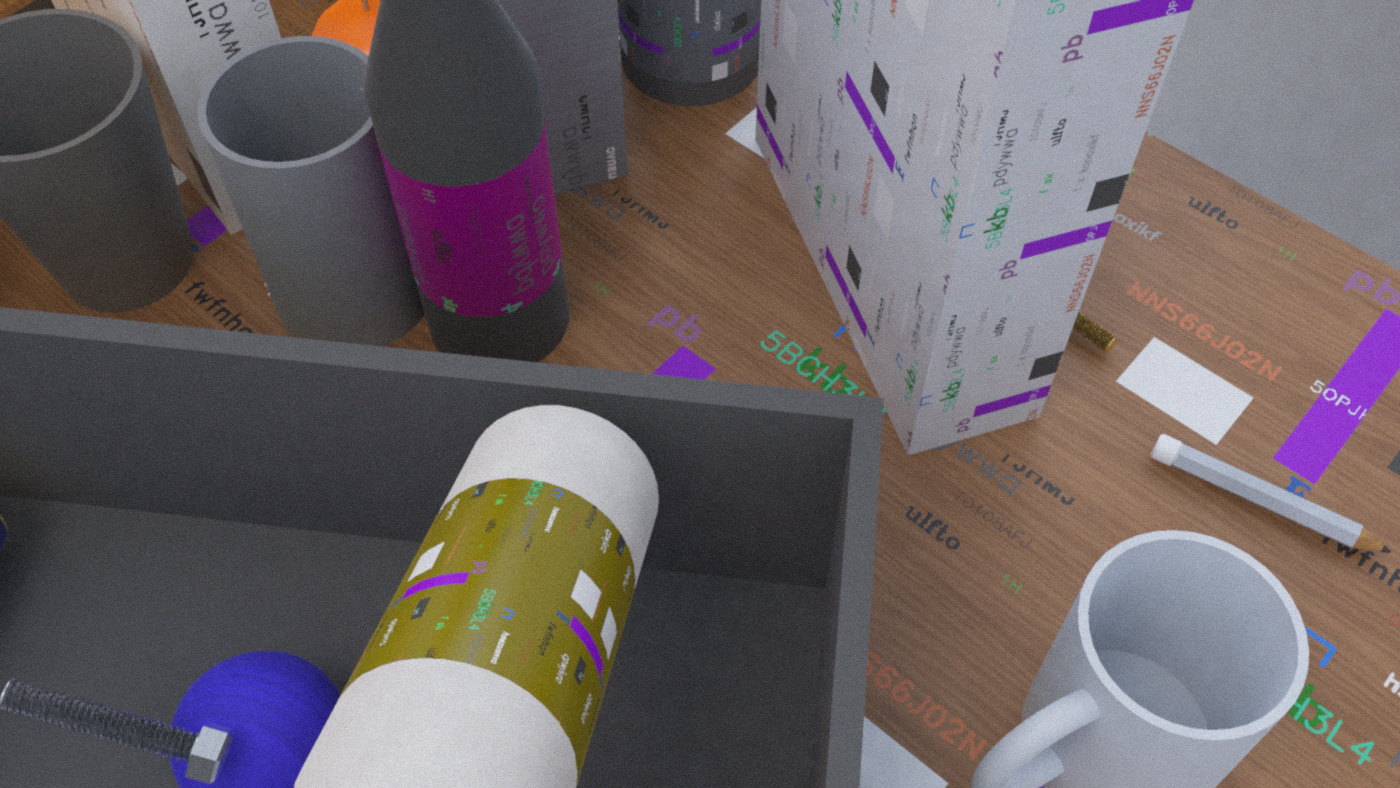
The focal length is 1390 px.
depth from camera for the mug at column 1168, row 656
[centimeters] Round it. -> 49 cm.
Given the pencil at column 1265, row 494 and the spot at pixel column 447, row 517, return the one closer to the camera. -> The spot at pixel column 447, row 517.
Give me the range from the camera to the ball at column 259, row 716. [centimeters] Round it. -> 44 cm.
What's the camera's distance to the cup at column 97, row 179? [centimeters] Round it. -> 53 cm.
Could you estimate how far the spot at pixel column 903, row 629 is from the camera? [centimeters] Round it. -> 51 cm.
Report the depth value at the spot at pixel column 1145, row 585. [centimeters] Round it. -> 46 cm.
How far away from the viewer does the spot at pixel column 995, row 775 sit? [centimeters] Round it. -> 42 cm.
